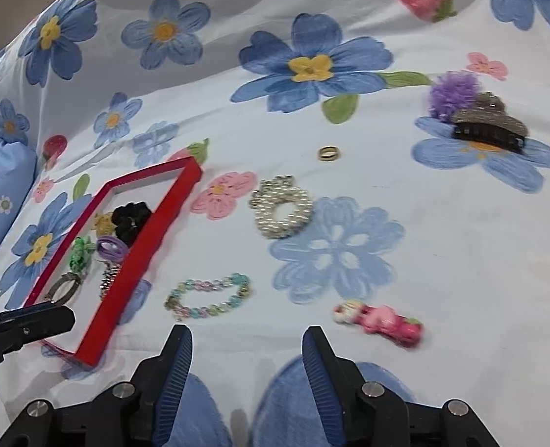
<question>How much distance lies between the point at (x=487, y=212) and the point at (x=9, y=404), point to point? Give it in centimetres.</question>
<answer>50.4 centimetres</answer>
<question>Which one is more distant from the lens: the point at (x=44, y=299) or the point at (x=487, y=212)?</question>
<answer>the point at (x=44, y=299)</answer>
<question>I want to know how far the point at (x=9, y=404) is from the camera. Give it in centimetres.</question>
<answer>18.2 centimetres</answer>
<question>Need depth of the point at (x=30, y=194) from the camera. Give it in centimetres.</question>
<answer>61.3 centimetres</answer>
